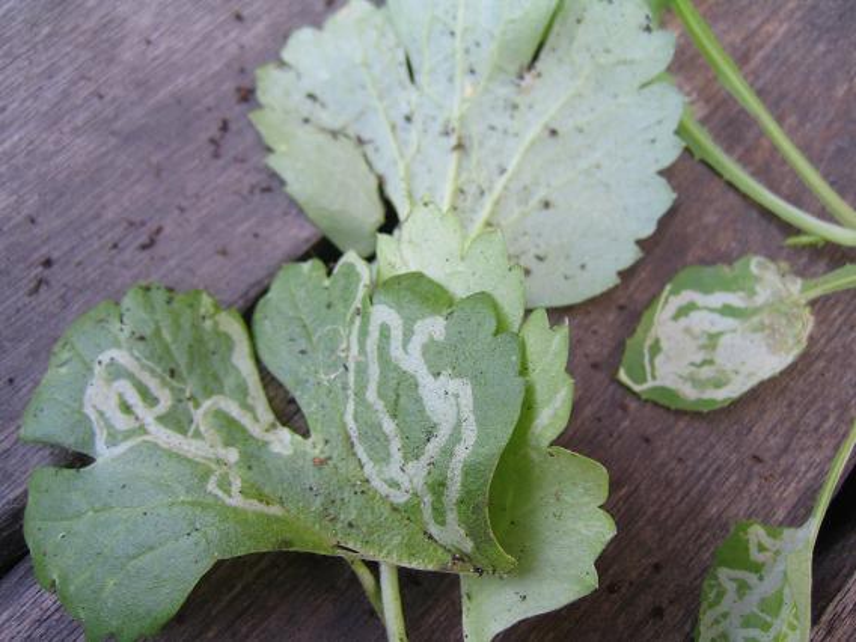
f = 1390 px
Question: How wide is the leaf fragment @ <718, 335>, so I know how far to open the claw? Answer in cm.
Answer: 1.8 cm

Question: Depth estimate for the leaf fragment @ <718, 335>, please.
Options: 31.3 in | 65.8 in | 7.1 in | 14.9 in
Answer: 7.1 in

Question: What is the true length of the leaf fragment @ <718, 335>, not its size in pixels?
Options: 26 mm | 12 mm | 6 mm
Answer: 26 mm

